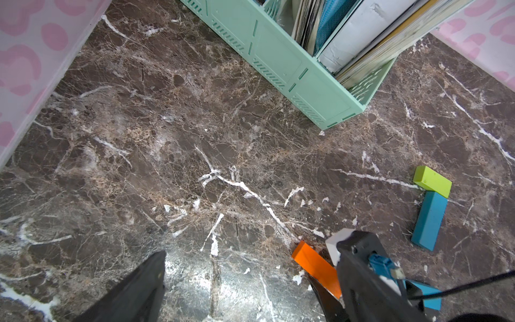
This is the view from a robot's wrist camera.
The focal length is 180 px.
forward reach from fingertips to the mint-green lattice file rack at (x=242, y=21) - 0.219 metres
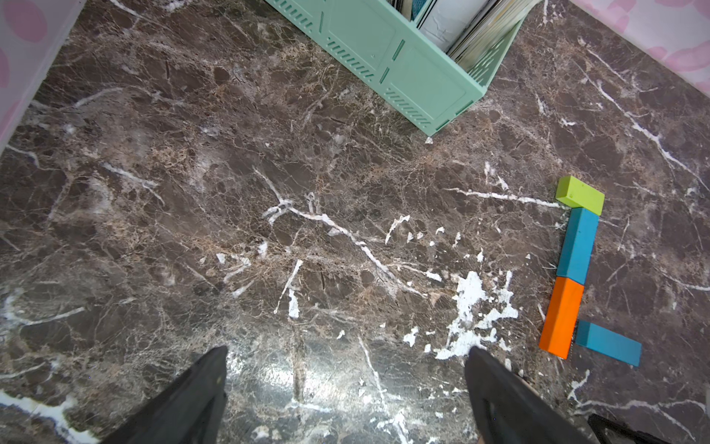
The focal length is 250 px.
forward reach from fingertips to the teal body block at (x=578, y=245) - 0.208 metres
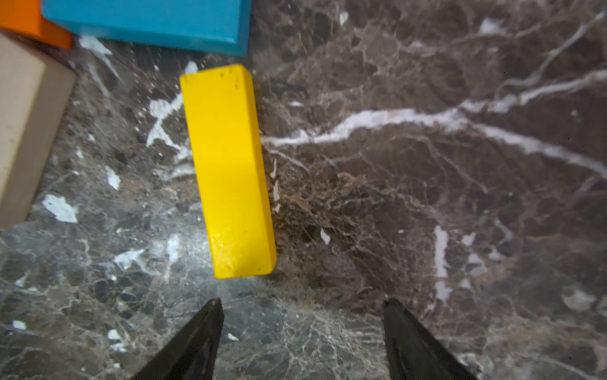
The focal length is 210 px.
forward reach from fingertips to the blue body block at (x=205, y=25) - 0.048 metres
